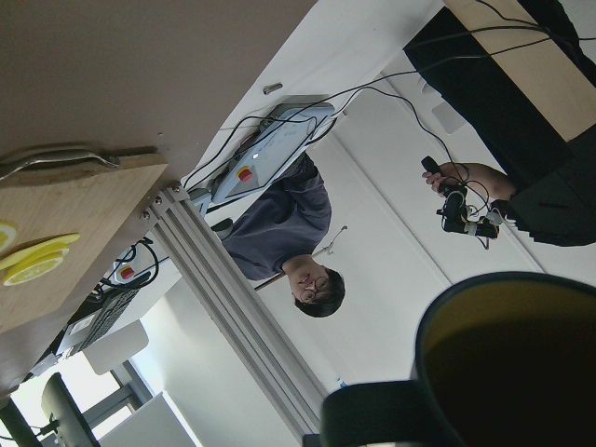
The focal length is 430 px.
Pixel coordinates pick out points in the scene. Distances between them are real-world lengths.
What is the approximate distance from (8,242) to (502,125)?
1284 millimetres

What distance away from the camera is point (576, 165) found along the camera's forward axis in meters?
0.84

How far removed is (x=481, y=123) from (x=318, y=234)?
69.1cm

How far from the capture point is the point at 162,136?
431 mm

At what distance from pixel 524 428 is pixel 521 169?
51.62 inches

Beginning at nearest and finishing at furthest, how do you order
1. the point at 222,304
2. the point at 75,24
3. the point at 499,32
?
1. the point at 75,24
2. the point at 222,304
3. the point at 499,32

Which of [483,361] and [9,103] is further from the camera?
[9,103]

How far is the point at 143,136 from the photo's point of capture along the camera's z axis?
0.41 metres

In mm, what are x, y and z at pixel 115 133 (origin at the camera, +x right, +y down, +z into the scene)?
(-158, -80, 376)

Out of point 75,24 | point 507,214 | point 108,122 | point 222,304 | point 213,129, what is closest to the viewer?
point 75,24

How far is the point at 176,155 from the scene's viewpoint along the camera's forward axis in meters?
0.48

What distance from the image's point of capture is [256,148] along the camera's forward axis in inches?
34.18

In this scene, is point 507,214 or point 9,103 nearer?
point 9,103

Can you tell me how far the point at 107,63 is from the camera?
0.974 feet

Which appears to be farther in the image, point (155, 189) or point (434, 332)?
point (155, 189)

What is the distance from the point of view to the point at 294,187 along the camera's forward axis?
5.198ft

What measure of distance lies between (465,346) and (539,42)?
86.2 cm

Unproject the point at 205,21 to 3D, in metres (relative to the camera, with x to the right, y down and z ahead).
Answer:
(-0.070, -0.154, 0.326)

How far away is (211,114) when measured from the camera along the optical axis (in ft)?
1.50

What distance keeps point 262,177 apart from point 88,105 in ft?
2.44

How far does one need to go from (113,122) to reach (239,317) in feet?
0.85

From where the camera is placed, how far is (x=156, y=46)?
1.032ft

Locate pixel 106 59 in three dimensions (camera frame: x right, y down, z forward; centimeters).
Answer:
(-13.0, -11.3, 29.4)
